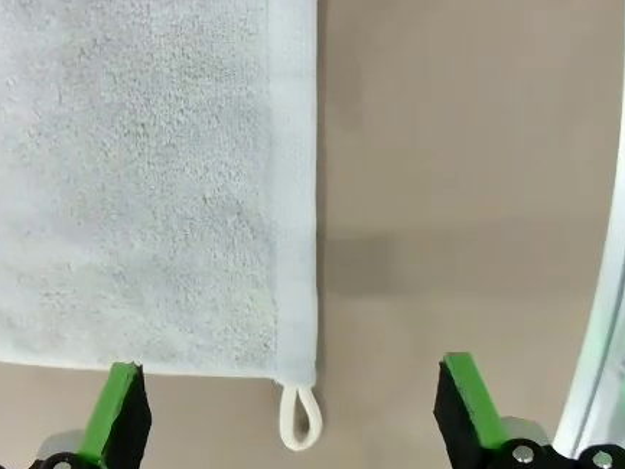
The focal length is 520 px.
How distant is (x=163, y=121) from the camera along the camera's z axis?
0.619 ft

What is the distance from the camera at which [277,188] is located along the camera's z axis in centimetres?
19.6

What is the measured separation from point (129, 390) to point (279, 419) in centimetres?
12.4

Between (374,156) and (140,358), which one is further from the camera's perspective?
(140,358)

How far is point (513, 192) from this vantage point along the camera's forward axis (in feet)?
0.636

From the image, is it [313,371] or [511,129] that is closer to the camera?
[511,129]

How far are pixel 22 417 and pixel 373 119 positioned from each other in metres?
0.235

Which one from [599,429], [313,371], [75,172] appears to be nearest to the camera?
[75,172]

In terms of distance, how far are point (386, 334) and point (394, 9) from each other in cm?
12.9

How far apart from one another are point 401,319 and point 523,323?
0.054 metres

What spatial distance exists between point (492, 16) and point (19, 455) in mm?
325

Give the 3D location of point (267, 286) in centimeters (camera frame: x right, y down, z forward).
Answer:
(-1.8, 2.1, 21.0)

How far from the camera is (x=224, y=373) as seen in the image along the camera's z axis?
0.738 feet

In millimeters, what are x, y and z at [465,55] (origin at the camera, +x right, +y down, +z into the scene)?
(56, -65, 177)

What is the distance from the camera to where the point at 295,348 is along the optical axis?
219 millimetres

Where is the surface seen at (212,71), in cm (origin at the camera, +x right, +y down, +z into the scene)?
(-3.6, -5.9, 18.2)

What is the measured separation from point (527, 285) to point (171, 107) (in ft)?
0.523

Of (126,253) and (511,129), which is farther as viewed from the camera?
(126,253)

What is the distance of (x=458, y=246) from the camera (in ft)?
0.663

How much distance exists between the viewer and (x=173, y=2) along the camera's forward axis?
0.173 meters

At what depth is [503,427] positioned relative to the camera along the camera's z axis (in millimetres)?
105

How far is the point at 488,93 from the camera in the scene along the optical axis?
0.182m

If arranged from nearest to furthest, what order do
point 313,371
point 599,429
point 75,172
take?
point 75,172, point 313,371, point 599,429
